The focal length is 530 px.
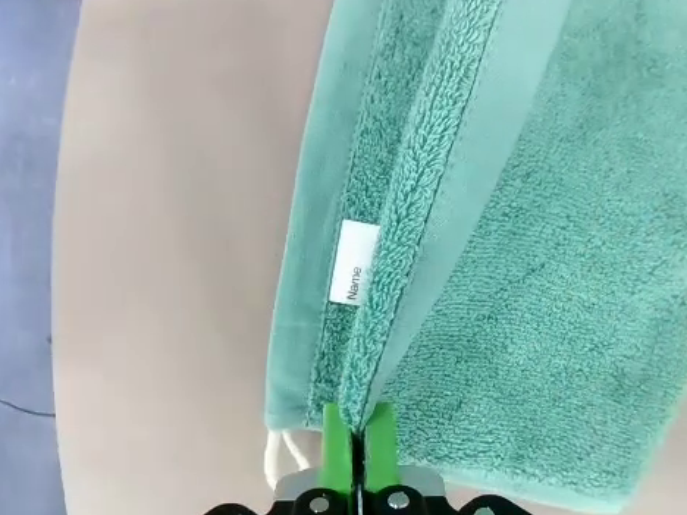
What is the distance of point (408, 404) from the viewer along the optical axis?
194 millimetres

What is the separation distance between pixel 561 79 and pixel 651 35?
4.0cm

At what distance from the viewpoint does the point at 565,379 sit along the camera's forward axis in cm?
18.5

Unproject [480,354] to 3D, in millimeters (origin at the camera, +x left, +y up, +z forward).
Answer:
(-50, -35, 187)

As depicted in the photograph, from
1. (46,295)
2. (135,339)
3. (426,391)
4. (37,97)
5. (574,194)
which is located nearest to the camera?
(574,194)

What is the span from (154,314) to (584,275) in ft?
0.562

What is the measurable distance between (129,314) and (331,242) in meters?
0.096

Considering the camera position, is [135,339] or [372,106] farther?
[135,339]

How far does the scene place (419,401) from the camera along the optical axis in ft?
0.633

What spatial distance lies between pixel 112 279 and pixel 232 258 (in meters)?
0.058

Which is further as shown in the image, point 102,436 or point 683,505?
point 102,436

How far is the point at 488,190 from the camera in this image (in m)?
0.174

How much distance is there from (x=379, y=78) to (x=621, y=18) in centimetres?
9.0

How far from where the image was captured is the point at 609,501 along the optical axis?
194mm

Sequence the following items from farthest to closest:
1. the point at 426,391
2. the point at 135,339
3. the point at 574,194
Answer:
the point at 135,339 > the point at 426,391 > the point at 574,194

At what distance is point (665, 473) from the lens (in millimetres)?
194

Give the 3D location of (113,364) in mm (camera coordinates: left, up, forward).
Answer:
(105, -47, 224)

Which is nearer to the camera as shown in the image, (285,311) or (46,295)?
(285,311)

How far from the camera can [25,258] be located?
126.0 centimetres

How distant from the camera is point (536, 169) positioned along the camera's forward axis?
0.172 metres

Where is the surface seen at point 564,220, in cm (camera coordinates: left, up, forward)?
(-7.6, 1.4, 17.4)

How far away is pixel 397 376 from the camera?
0.633 feet

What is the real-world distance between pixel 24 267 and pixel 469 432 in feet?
4.629
